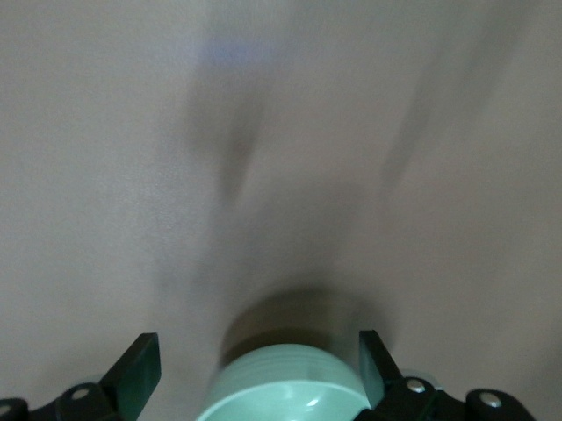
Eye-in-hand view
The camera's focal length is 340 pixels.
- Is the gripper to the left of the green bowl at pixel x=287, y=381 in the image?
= yes
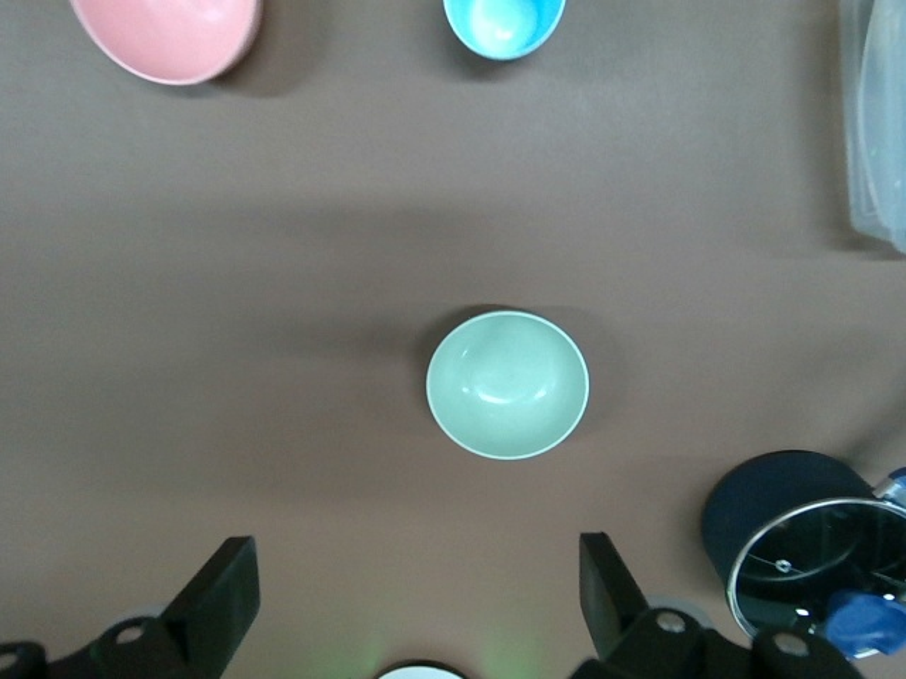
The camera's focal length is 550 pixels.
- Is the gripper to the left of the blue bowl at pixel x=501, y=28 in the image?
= yes
